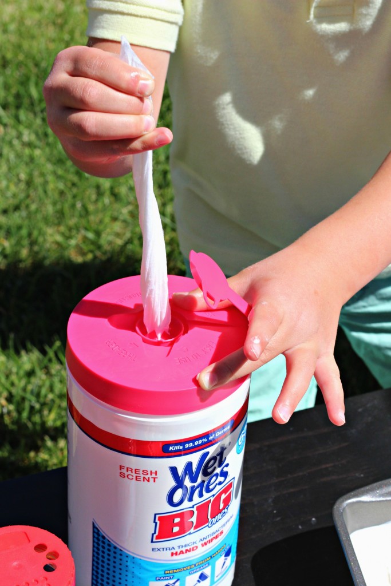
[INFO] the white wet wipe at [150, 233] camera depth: 59 cm
